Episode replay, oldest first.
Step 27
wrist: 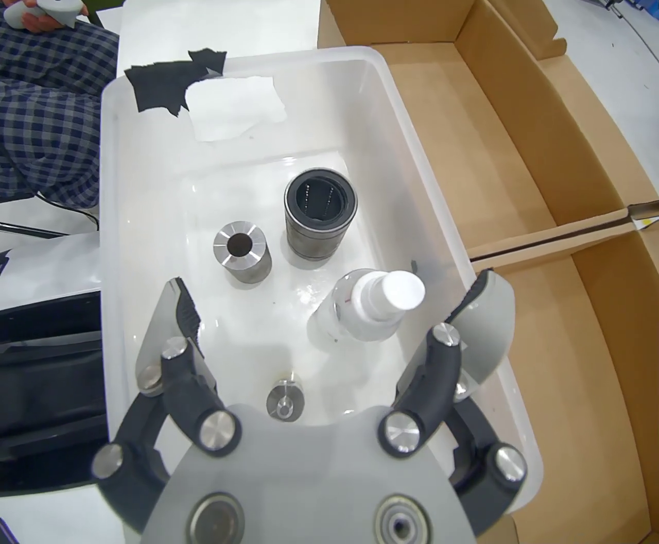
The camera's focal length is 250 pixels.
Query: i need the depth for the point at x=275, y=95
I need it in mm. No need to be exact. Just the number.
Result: 191
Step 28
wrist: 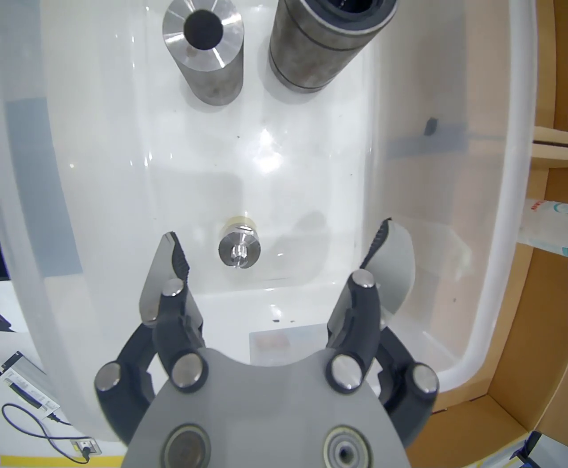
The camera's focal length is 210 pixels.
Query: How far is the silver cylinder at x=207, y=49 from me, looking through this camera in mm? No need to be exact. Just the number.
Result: 98
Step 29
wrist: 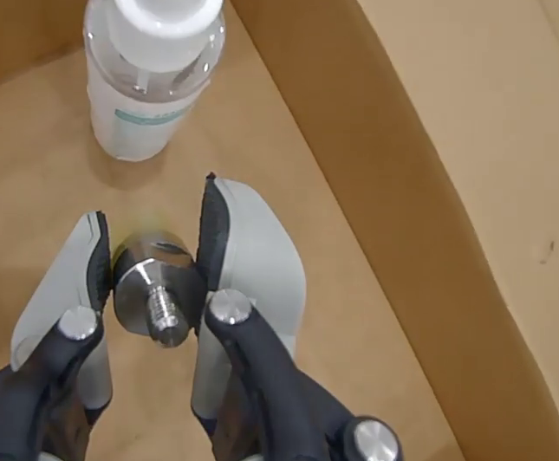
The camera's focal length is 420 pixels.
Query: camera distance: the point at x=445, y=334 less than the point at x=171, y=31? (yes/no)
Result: no
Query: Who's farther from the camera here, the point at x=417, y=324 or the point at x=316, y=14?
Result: point at x=417, y=324
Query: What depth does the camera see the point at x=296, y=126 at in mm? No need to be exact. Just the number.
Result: 227
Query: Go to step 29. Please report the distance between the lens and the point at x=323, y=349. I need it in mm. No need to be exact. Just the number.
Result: 228
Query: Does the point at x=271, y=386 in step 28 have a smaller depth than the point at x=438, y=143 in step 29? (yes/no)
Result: yes
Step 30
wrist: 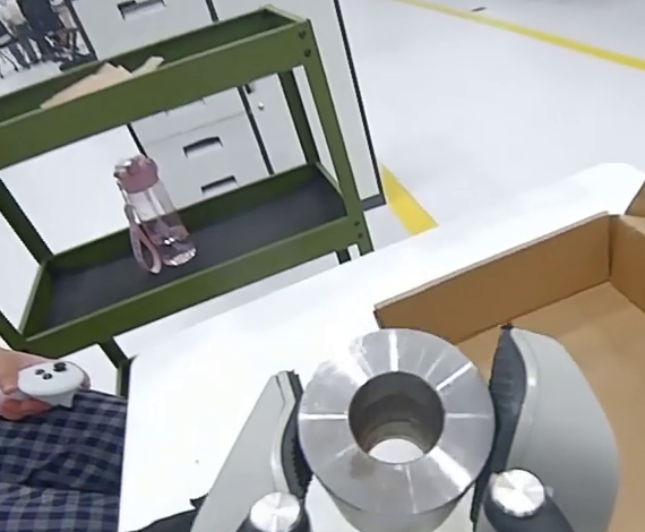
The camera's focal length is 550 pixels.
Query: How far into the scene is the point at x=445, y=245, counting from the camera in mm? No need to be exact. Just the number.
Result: 589
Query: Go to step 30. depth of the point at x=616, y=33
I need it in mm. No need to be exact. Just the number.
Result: 3180
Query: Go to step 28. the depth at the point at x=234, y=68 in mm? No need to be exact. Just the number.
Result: 111
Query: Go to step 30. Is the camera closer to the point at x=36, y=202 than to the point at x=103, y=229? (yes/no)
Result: no
